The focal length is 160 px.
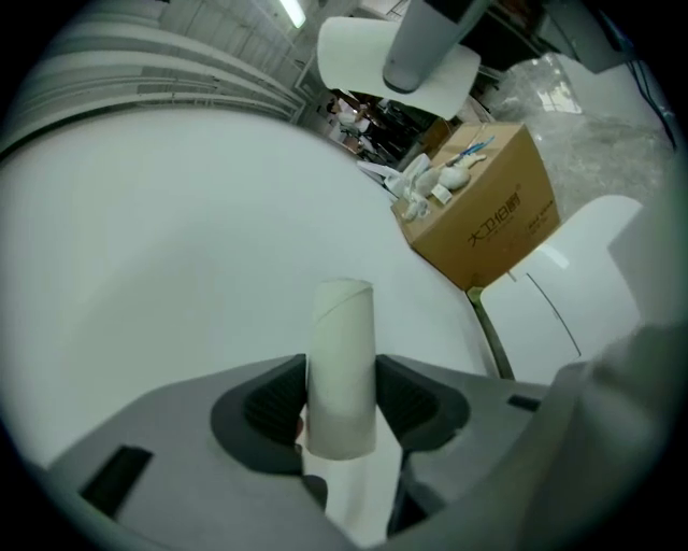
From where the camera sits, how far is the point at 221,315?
0.545ft

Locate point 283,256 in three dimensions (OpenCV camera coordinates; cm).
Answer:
(-11.0, -3.5, 28.1)

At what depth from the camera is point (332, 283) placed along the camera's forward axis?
0.327 feet

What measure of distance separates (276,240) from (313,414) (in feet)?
0.94

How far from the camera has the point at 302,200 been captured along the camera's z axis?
45.2 cm

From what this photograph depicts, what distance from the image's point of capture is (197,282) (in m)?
0.17

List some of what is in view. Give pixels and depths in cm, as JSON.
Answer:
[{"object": "empty cardboard tube", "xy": [342, 366], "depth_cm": 8.5}]

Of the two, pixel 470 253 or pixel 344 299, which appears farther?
pixel 470 253

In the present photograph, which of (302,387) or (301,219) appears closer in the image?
(302,387)

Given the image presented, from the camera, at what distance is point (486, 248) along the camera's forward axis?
25.73 inches

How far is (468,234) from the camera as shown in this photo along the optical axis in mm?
637

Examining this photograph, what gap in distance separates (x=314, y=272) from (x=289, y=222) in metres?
0.15

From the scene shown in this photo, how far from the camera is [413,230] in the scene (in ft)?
2.47

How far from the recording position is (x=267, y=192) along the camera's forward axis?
1.253 feet

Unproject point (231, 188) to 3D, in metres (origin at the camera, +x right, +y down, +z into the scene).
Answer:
(-0.268, -0.208, 0.313)

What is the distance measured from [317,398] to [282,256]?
244mm

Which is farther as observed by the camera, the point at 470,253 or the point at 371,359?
the point at 470,253

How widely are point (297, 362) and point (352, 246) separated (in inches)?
14.99
